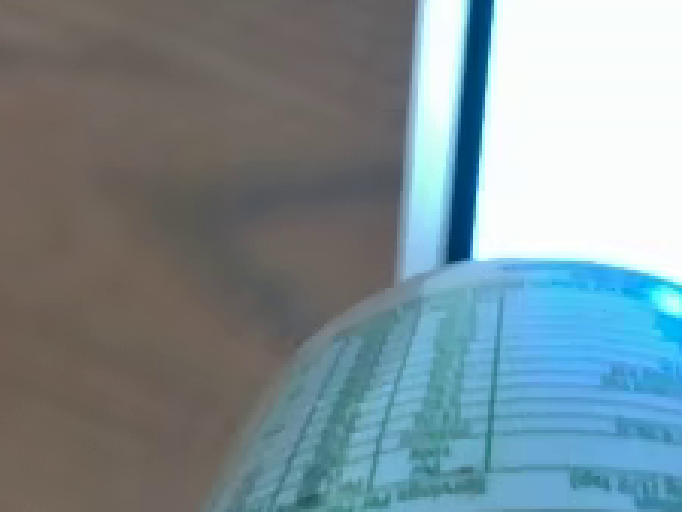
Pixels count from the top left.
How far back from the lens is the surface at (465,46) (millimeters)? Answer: 178
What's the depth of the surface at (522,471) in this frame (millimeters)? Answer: 63
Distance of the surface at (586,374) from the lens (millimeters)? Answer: 73
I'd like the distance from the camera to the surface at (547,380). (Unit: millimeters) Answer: 74
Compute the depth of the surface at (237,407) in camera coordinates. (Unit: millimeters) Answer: 244
